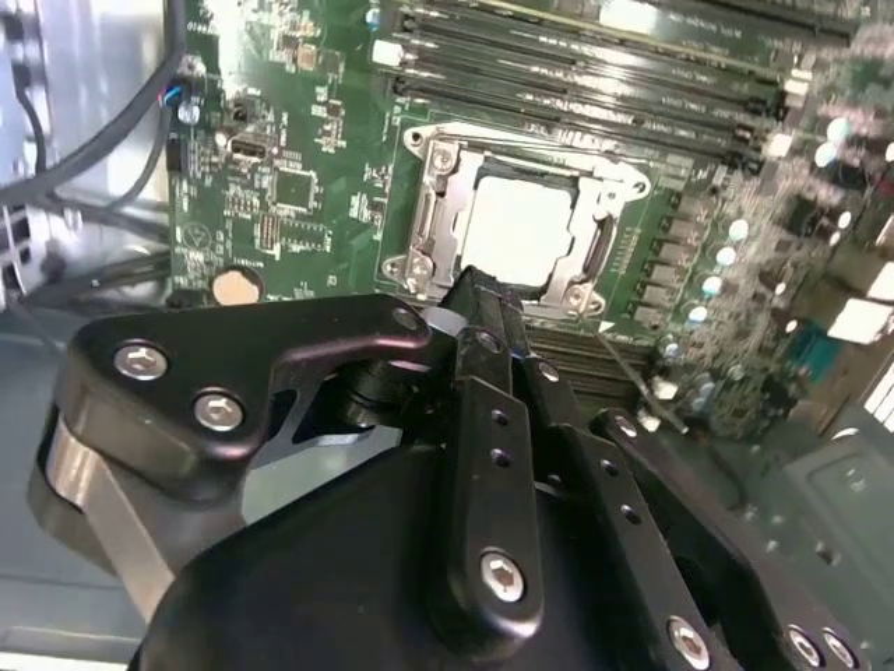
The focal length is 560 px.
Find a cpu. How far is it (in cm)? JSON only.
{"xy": [520, 220], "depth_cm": 22.9}
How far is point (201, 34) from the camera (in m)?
0.202
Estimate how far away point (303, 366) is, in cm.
9.2
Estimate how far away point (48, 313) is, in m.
0.260
